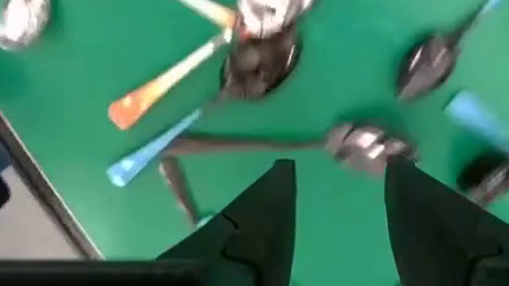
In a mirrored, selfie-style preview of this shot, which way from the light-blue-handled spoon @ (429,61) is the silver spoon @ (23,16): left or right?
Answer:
right
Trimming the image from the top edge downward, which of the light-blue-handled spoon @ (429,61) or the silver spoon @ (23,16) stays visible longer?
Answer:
the light-blue-handled spoon
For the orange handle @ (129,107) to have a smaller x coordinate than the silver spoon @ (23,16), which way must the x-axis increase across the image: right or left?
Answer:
left
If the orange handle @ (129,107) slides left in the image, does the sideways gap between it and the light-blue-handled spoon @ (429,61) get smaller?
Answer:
no
